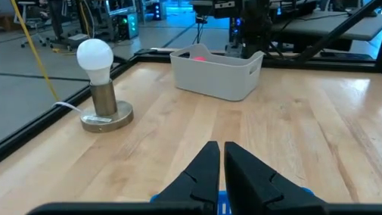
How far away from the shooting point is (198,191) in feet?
0.207

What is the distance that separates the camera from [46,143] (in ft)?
1.368

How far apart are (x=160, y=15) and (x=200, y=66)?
5032mm

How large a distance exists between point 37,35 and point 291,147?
17.964 feet

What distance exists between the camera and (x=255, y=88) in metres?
0.598

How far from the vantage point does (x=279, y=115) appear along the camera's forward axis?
1.572 ft

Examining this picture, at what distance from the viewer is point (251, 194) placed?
6.8 cm

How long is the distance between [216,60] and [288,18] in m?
0.632

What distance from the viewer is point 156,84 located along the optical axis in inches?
25.14

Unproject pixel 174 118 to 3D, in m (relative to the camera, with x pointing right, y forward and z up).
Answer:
(-0.032, 0.479, -0.021)

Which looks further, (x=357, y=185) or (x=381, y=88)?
(x=381, y=88)

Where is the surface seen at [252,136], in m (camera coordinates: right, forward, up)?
(0.105, 0.418, -0.050)

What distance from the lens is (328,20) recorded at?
41.82 inches

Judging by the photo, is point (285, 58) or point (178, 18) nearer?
point (285, 58)

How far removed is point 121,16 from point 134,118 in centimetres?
459.1

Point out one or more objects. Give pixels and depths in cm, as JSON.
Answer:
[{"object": "white bulb", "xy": [95, 53], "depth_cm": 40.6}]

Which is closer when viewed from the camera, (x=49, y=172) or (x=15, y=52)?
(x=49, y=172)

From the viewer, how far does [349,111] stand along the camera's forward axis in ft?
1.585
